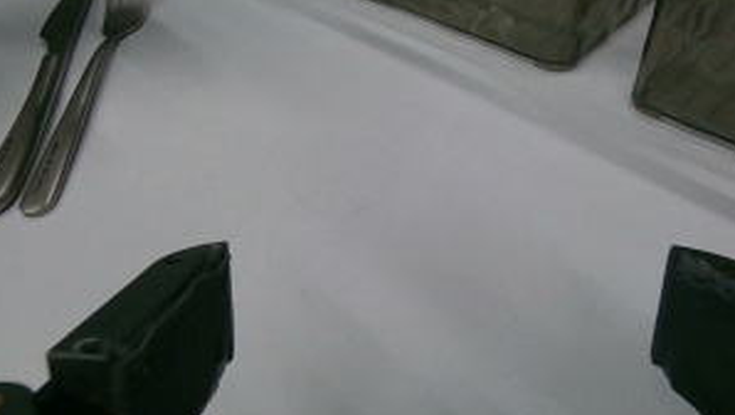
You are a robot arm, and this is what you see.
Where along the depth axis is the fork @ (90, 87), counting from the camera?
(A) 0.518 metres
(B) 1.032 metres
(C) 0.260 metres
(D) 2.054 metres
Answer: C
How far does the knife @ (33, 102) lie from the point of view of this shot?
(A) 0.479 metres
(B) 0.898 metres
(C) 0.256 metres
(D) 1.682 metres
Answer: C
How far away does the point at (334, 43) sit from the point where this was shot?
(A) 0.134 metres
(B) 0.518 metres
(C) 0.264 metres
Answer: C
